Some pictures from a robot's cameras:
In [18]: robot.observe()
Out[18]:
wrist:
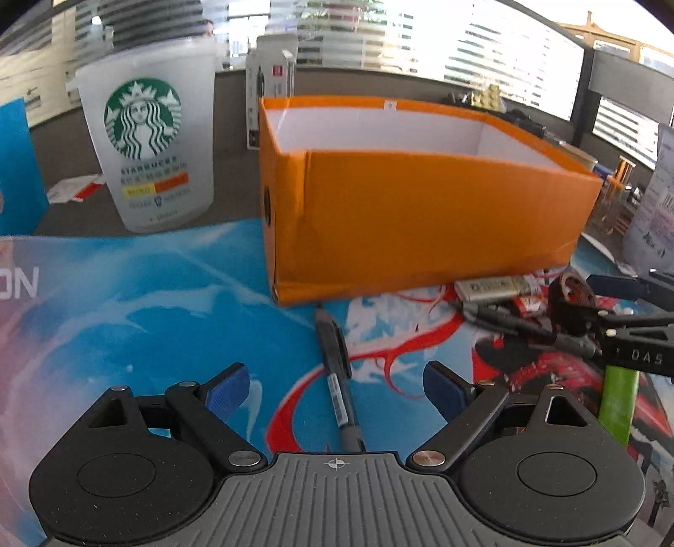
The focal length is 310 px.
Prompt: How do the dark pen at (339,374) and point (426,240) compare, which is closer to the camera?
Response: the dark pen at (339,374)

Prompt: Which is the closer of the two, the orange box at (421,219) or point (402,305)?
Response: the orange box at (421,219)

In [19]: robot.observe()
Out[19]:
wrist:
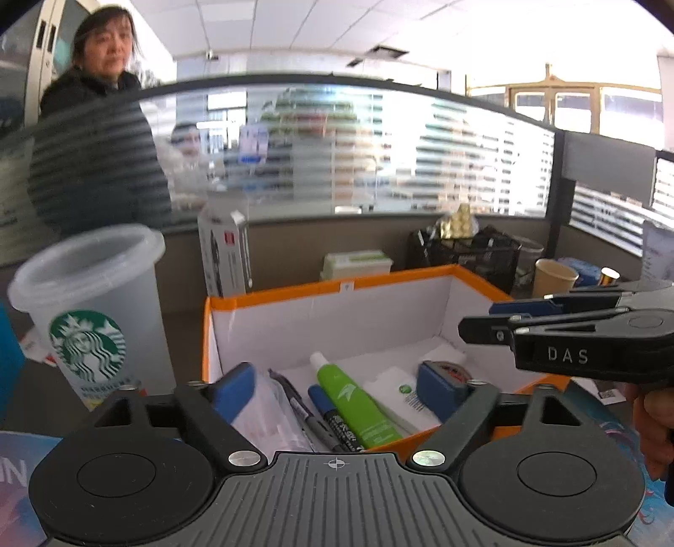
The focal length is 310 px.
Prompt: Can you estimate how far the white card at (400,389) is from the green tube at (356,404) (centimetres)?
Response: approximately 4.6 centimetres

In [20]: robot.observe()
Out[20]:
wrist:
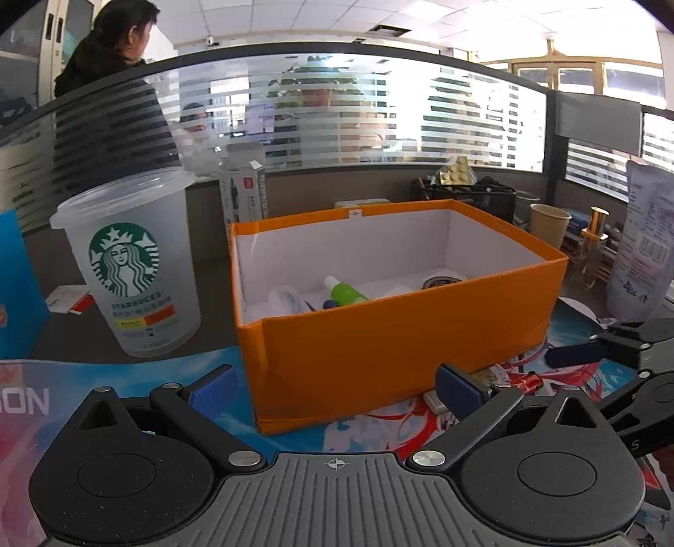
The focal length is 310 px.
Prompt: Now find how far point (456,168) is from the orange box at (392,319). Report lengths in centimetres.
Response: approximately 46.4 centimetres

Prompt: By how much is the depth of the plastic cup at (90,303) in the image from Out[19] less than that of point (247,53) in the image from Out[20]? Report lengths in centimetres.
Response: 19.0 centimetres

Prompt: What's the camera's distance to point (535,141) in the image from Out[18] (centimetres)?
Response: approximately 27.0 centimetres

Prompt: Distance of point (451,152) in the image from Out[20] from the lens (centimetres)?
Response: approximately 53.1 centimetres

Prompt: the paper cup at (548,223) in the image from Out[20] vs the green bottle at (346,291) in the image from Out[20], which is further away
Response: the paper cup

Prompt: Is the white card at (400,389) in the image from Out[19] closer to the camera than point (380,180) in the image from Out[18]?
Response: no

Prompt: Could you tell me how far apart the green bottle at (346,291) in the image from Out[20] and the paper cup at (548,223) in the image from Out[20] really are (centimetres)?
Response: approximately 35.0 centimetres

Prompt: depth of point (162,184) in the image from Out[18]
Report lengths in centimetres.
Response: approximately 23.8 centimetres

